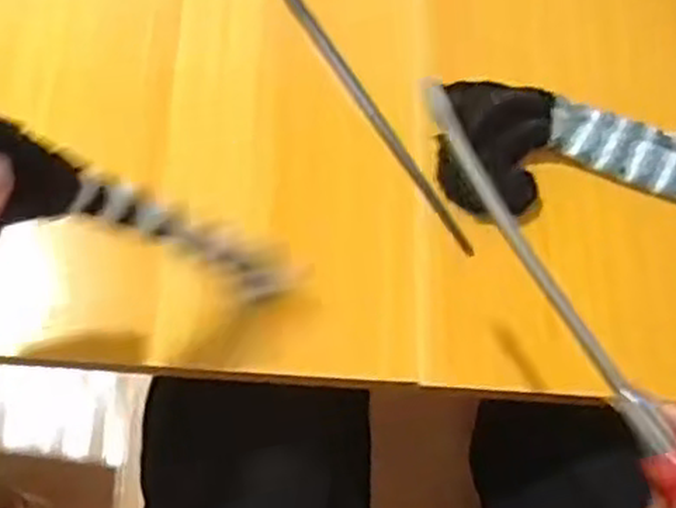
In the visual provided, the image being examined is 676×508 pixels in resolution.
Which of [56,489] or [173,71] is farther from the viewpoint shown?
[56,489]

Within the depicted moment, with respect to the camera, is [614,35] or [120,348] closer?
[120,348]

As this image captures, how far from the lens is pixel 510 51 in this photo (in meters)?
0.492

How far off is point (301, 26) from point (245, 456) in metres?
0.241

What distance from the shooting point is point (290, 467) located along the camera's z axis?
1.386ft

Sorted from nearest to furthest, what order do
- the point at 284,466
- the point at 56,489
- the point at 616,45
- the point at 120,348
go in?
the point at 120,348, the point at 284,466, the point at 616,45, the point at 56,489

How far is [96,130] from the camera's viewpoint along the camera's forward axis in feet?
1.408

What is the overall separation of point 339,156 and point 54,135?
14.8 cm

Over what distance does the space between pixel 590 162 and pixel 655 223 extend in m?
0.046

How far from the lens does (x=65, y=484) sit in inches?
31.36

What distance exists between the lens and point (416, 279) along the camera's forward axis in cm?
41.3

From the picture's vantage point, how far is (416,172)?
44.1 cm

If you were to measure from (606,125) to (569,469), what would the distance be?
181mm

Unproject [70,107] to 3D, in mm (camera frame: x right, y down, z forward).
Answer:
(-142, -77, 432)

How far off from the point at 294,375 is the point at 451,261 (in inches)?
3.89

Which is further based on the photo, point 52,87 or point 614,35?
point 614,35

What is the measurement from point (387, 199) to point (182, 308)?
0.396 feet

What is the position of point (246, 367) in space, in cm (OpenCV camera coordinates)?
(-4.4, 5.5, 38.8)

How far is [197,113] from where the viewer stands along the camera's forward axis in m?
0.445

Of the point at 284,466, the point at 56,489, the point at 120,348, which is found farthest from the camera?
the point at 56,489

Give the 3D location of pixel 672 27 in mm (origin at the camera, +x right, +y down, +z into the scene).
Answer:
(192, -130, 512)

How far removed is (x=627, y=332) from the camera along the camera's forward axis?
421 millimetres

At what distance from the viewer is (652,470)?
0.308m
